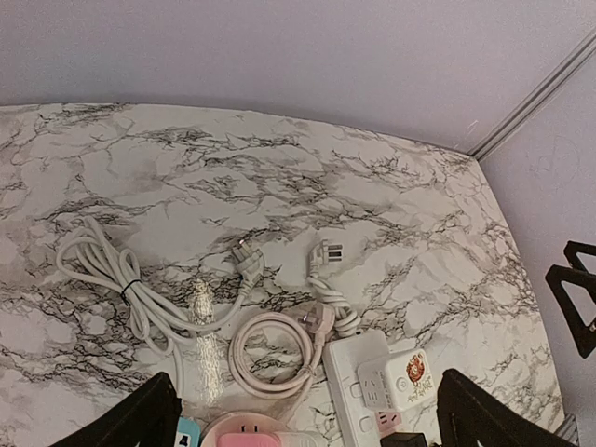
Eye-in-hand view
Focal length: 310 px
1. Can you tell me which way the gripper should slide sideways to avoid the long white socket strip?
left
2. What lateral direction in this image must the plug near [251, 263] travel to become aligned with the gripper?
right
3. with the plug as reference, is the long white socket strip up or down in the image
down
